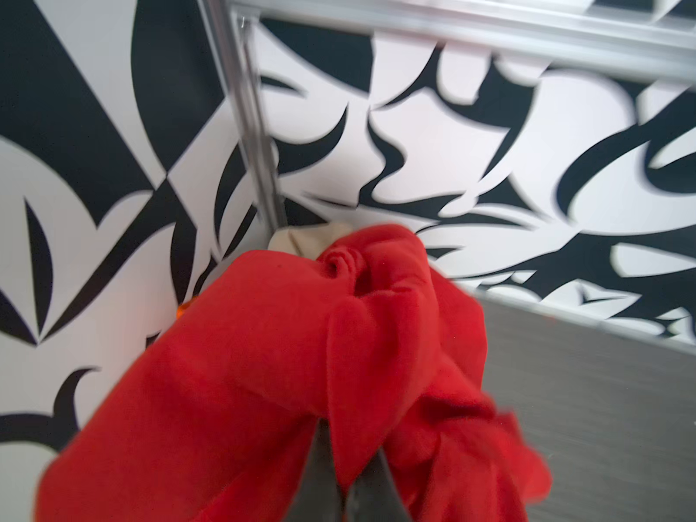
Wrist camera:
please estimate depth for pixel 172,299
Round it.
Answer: roughly 35 cm
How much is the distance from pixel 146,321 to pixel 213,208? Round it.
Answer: roughly 15 cm
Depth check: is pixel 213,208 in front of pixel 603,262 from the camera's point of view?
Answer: yes
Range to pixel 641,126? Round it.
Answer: roughly 31 cm
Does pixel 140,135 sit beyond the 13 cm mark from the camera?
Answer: yes
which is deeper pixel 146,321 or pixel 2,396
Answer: pixel 146,321
